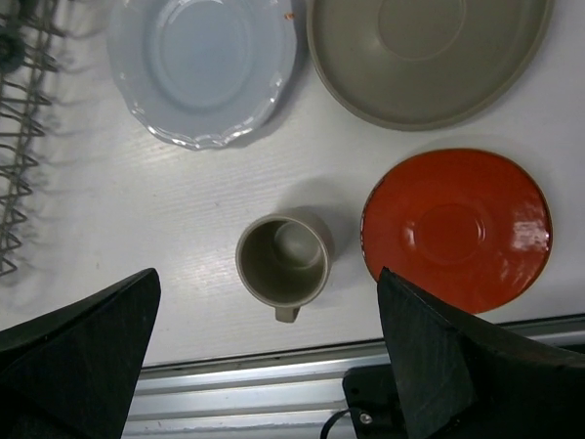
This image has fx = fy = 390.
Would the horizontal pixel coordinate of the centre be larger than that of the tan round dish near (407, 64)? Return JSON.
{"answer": "no"}
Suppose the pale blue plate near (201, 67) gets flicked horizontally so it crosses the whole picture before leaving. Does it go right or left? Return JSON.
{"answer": "right"}
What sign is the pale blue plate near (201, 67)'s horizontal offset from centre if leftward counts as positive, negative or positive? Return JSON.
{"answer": "positive"}
